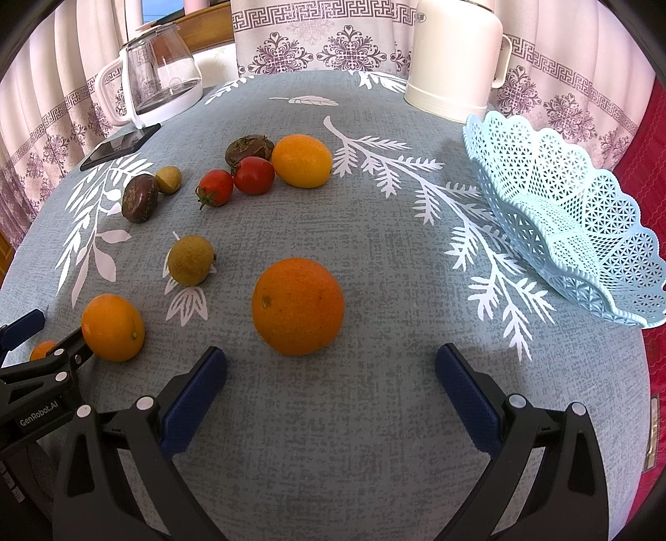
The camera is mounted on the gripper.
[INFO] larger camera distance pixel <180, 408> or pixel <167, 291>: pixel <167, 291>
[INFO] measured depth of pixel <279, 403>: 9.7 cm
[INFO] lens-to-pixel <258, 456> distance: 8.2 cm
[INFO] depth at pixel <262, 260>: 14.0 cm
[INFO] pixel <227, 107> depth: 29.4 cm
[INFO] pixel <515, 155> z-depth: 17.3 cm
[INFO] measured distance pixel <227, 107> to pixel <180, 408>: 38.2 cm
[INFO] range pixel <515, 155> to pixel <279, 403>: 26.7 cm
